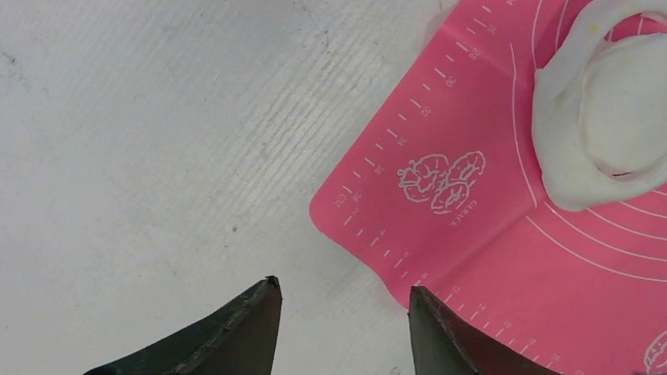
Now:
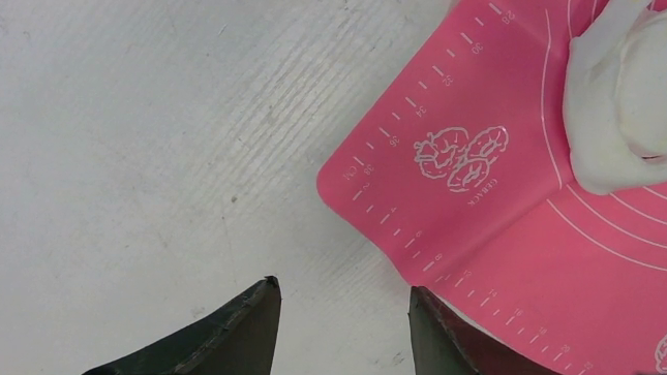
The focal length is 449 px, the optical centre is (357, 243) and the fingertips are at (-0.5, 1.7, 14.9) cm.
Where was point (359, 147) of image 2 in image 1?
[347, 177]
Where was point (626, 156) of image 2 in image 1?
[594, 175]
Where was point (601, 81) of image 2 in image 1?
[565, 108]
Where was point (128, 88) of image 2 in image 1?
[136, 133]
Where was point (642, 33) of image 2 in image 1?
[600, 63]
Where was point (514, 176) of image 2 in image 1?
[492, 197]
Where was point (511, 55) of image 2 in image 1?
[481, 87]
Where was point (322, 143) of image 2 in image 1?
[312, 174]
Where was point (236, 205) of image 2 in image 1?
[237, 234]
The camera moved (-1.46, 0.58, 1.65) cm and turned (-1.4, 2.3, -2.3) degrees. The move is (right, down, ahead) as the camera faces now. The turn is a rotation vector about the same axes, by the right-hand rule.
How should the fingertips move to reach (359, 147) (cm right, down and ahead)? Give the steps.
In image 1: (347, 177)
Lens distortion: small
With the camera's turn undone = (347, 177) rotated by (1.4, -2.3, 2.3) degrees = (332, 165)
Disparity in x = 332 - 359 = -27 px
Pixels from centre = 332 - 357 = -25 px
Depth = (focal length · move right - pixels from centre · move ahead) / disparity = (449 · (-1.46) - (-25) · 1.65) / (-27) = (-655.54 - (-41.25)) / (-27) = -614.29 / (-27) = 22.8 cm
Right of the camera = (x - centre x) · depth / focal length = (359 - 357) · 22.8 / 449 = 0.1 cm
Down from the camera = (y - centre y) · depth / focal length = (147 - 243) · 22.8 / 449 = -4.9 cm
Offset = (right, down, depth) - fingertips = (0.1, -4.9, 22.8) - (-0.5, 1.7, 14.9) = (0.6, -6.6, 7.9) cm
Between the fingers? no
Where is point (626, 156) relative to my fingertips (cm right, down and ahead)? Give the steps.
In image 1: (594, 175)
Lens distortion: small
With the camera's turn undone = (594, 175) rotated by (1.4, -2.3, 2.3) degrees = (575, 174)
Disparity in x = 575 - 626 = -51 px
Pixels from centre = 575 - 357 = 218 px
Depth = (focal length · move right - pixels from centre · move ahead) / disparity = (449 · (-1.46) - 218 · 1.65) / (-51) = (-655.54 - 359.7) / (-51) = -1015.24 / (-51) = 19.9 cm
Right of the camera = (x - centre x) · depth / focal length = (626 - 357) · 19.9 / 449 = 11.9 cm
Down from the camera = (y - centre y) · depth / focal length = (156 - 243) · 19.9 / 449 = -3.9 cm
Offset = (right, down, depth) - fingertips = (11.9, -3.9, 19.9) - (-0.5, 1.7, 14.9) = (12.4, -5.6, 5.0) cm
Between the fingers? no
